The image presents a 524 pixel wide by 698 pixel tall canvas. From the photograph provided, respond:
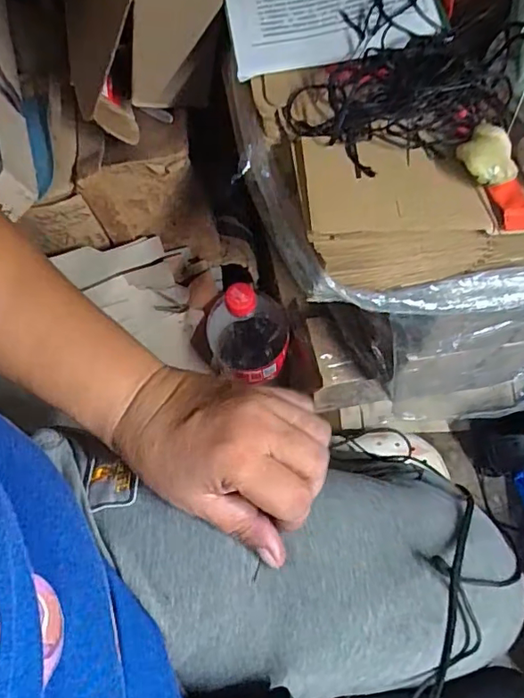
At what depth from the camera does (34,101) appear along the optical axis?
0.523m

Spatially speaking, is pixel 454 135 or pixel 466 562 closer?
pixel 466 562

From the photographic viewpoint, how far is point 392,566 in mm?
292

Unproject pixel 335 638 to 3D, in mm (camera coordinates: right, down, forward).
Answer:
(40, 156, 283)

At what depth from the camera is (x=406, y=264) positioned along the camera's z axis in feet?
1.251

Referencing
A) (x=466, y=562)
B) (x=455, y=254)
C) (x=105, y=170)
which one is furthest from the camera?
(x=105, y=170)

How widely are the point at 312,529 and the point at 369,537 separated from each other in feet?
0.108

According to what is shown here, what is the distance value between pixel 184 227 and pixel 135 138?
0.345ft

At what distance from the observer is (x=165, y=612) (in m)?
0.279

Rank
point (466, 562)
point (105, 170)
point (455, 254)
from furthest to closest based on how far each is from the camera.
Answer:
point (105, 170), point (455, 254), point (466, 562)

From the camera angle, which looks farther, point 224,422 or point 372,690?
point 372,690

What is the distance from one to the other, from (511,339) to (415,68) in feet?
0.813

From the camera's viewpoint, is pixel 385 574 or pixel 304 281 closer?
pixel 385 574

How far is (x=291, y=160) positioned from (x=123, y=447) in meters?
0.243

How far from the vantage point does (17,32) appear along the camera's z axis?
20.34 inches

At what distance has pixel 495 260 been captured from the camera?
1.279 feet

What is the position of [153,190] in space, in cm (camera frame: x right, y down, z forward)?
(-10.5, -15.3, 52.0)

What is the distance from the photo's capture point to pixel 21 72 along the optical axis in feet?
1.792

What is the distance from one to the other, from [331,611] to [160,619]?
0.299 feet

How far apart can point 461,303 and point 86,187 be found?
1.134ft

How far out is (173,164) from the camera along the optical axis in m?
0.496

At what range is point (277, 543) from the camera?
0.282 meters

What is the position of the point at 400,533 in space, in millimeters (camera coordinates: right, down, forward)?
(79, 106, 303)
